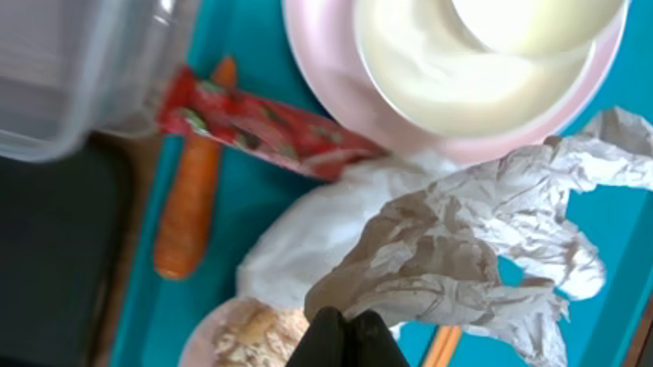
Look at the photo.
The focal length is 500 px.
Question: Estimate depth: the spot at pixel (506, 108). Reply in plain English.
Answer: From the viewpoint of this photo, the spot at pixel (506, 108) is 244 millimetres away.

Question: Checking: how far is the spot at pixel (151, 309) from my camera right now? Reply in plain English.
Answer: The spot at pixel (151, 309) lies at roughly 313 millimetres from the camera.

Question: distance from camera to the spot at pixel (614, 11)? Reply in plain English.
Answer: Measured from the camera, the spot at pixel (614, 11) is 184 millimetres away.

Question: Give me the difference in range between the spot at pixel (637, 101) and the spot at pixel (332, 189), the first being farther. Reply in plain English.
Answer: The difference in camera distance, the spot at pixel (637, 101) minus the spot at pixel (332, 189), is 43 millimetres.

Question: What distance is the spot at pixel (54, 171) from the camera at? Reply in plain English.
Answer: From the lens, the spot at pixel (54, 171) is about 298 millimetres away.

